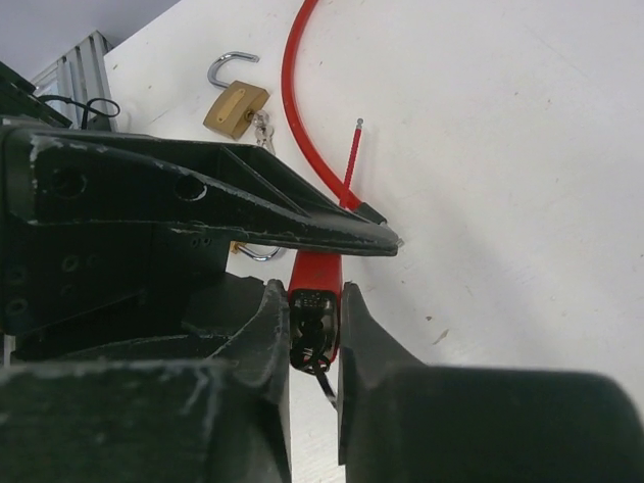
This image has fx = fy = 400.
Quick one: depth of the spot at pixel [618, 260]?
About 10.6 inches.
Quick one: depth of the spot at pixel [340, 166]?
About 15.0 inches.
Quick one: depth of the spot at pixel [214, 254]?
About 7.4 inches.
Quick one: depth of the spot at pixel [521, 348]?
About 10.7 inches.
